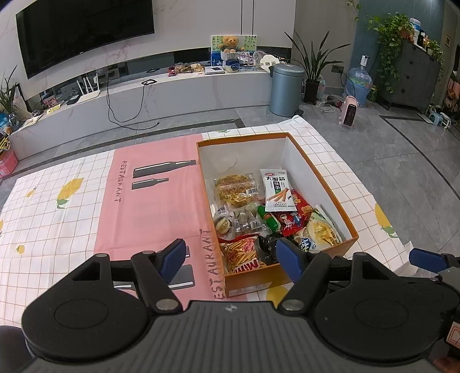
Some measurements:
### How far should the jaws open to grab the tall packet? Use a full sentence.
To fit around the tall packet, the fingers should spread 0.057 meters.

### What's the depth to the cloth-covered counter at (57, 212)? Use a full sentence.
The camera is separated from the cloth-covered counter by 0.430 meters.

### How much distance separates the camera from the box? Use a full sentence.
The box has a depth from the camera of 0.359 meters.

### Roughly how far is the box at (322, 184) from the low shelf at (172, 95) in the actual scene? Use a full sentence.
Between the box and the low shelf, the distance is 1.409 meters.

